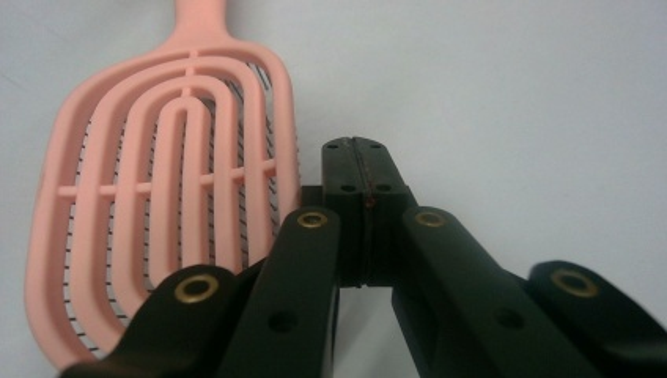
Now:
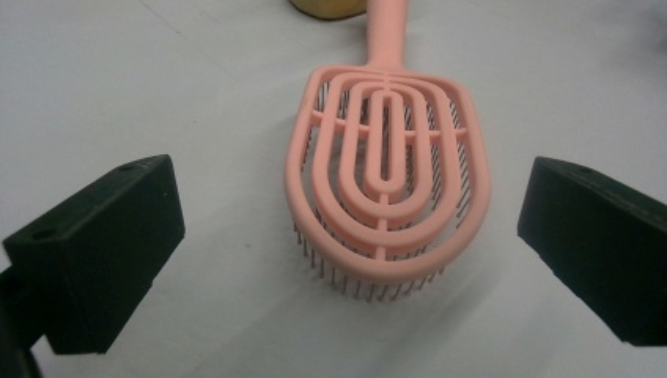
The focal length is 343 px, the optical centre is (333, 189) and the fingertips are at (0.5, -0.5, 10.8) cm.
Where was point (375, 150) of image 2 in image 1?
[156, 225]
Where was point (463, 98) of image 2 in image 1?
[277, 90]
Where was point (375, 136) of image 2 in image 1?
[156, 198]
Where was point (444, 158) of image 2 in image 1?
[248, 218]
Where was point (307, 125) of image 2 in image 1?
[51, 217]
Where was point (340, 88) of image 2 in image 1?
[110, 122]
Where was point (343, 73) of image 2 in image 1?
[122, 80]
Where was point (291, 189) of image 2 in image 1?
[40, 337]
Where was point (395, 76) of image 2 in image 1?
[205, 54]
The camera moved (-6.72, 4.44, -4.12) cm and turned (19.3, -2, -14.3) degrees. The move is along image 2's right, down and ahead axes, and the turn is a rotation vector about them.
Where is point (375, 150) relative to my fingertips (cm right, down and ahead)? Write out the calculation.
Same point in image 1: (156, 225)
Lens distortion: small
Corrected for the turn = (156, 225) rotated by (-19.3, 2, 14.3) degrees = (140, 299)
Shift in x = 140 - 375 = -235 px
Pixels from centre = 140 - 333 = -193 px
Depth = (focal length · move right - pixels from centre · move ahead) / shift = (343 · (-6.72) - (-193) · (-4.12)) / (-235) = (-2304.96 - 795.16) / (-235) = -3100.12 / (-235) = 13.2 cm
Right of the camera = (x - centre x) · depth / focal length = (375 - 333) · 13.2 / 343 = 1.6 cm
Down from the camera = (y - centre y) · depth / focal length = (150 - 189) · 13.2 / 343 = -1.5 cm
Offset = (right, down, depth) - fingertips = (1.6, -1.5, 13.2) - (0.5, -0.5, 10.8) = (1.1, -1.0, 2.4) cm
Would closing now pinch that exact spot? no
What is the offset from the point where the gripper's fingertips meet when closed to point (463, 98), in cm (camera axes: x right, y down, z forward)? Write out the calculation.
Same point in image 1: (277, 90)
Lens distortion: small
Corrected for the turn = (277, 90) rotated by (-19.3, 2, 14.3) degrees = (302, 198)
Shift in x = 302 - 463 = -161 px
Pixels from centre = 302 - 333 = -31 px
Depth = (focal length · move right - pixels from centre · move ahead) / shift = (343 · (-6.72) - (-31) · (-4.12)) / (-161) = (-2304.96 - 127.72) / (-161) = -2432.68 / (-161) = 15.1 cm
Right of the camera = (x - centre x) · depth / focal length = (463 - 333) · 15.1 / 343 = 5.7 cm
Down from the camera = (y - centre y) · depth / focal length = (98 - 189) · 15.1 / 343 = -4.0 cm
Offset = (right, down, depth) - fingertips = (5.7, -4.0, 15.1) - (0.5, -0.5, 10.8) = (5.2, -3.5, 4.3) cm
Would closing now pinch that exact spot? no
